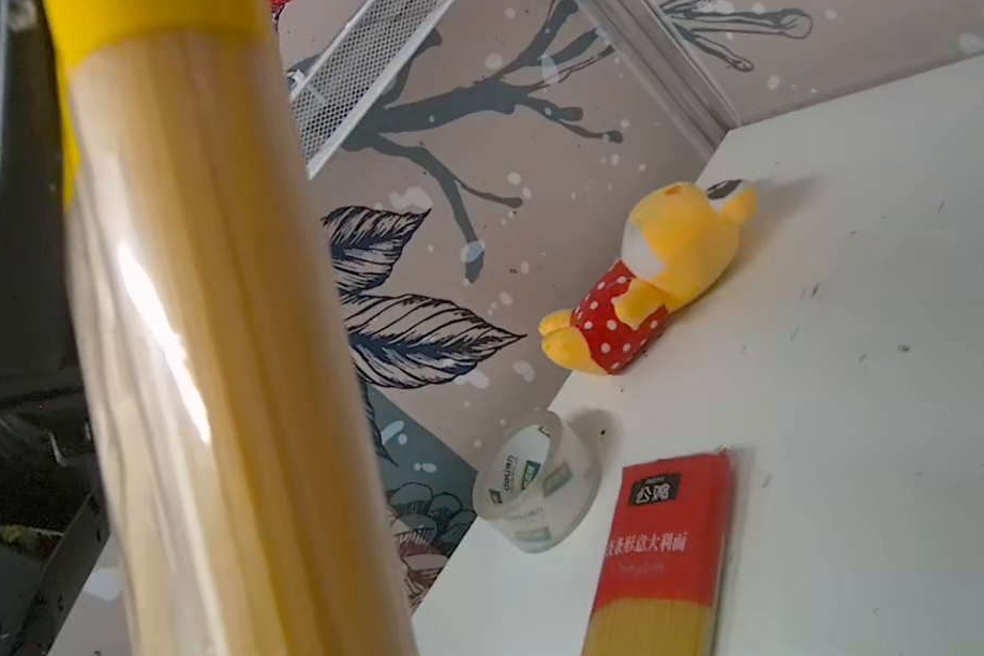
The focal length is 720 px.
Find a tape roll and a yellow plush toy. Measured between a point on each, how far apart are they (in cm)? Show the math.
Tape roll: pixel (537, 486), depth ≈ 56.8 cm
Yellow plush toy: pixel (681, 240), depth ≈ 58.8 cm
Offset in the image plane ≈ 21.9 cm
Depth offset = 58.8 - 56.8 = 2.0 cm
Straight-line distance = sqrt(offset in the image plane^2 + depth offset^2) = sqrt(21.9^2 + 2.0^2) = 22.0 cm
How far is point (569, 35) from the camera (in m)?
0.782
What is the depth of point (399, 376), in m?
0.738
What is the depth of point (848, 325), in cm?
48.1
